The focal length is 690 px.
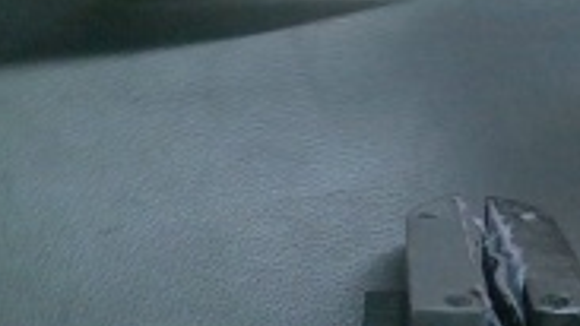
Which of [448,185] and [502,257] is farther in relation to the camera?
[448,185]

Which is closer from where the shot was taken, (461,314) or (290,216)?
(461,314)

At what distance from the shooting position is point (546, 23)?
14.1 centimetres

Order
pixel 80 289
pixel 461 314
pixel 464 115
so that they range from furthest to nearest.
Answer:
pixel 464 115 → pixel 80 289 → pixel 461 314

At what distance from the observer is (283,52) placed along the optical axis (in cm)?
13.5

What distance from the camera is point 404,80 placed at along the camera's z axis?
134 mm

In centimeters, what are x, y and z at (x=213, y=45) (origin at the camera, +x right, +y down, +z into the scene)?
(-1.3, -2.1, 13.4)

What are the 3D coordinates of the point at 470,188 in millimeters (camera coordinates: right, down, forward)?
(33, 5, 124)

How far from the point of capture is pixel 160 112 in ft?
0.408

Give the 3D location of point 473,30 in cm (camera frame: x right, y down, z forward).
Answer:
(3.8, -2.7, 14.0)

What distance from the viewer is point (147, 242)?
112 millimetres

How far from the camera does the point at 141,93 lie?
0.413ft

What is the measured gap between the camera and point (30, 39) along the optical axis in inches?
4.97

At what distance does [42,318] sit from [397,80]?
0.074 m

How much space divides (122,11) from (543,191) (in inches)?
3.28

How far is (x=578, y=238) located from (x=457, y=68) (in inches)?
1.63

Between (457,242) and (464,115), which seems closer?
(457,242)

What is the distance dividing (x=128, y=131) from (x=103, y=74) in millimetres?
12

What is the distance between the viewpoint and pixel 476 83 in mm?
135

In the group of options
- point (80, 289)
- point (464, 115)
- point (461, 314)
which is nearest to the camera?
point (461, 314)

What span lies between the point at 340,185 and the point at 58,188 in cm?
4.5

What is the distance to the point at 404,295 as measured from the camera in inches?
3.65

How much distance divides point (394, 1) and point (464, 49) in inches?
0.68
